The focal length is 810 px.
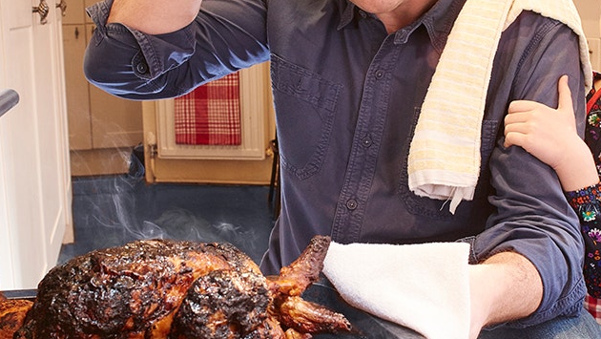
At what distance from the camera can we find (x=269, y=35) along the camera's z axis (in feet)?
4.43

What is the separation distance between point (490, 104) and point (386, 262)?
1.69ft

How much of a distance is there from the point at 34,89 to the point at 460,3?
58.5 inches

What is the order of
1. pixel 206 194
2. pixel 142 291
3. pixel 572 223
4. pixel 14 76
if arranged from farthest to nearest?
pixel 206 194 > pixel 14 76 > pixel 572 223 > pixel 142 291

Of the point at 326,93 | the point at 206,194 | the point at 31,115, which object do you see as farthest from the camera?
the point at 206,194

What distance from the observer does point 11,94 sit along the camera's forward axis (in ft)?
4.08

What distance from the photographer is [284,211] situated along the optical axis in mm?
1371

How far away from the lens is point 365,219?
120cm

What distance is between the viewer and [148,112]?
4.52 m

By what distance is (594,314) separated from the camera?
4.73ft

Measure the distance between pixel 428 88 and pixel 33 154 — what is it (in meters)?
1.39

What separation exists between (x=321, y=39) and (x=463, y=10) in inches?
9.8

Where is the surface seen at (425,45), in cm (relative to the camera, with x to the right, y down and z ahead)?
(19, -19, 121)

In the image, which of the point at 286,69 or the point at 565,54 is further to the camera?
the point at 286,69

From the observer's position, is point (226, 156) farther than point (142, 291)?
Yes

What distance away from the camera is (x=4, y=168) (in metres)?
1.66

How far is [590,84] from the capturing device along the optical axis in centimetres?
118

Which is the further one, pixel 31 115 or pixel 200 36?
pixel 31 115

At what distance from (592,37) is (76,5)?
3095 millimetres

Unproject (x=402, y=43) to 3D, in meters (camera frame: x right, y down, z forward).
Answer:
(0.15, -0.19, 1.20)

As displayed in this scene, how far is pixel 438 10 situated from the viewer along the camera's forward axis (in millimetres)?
1194

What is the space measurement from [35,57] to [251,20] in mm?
1197

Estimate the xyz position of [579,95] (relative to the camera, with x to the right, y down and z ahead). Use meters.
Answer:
(0.39, -0.10, 1.12)
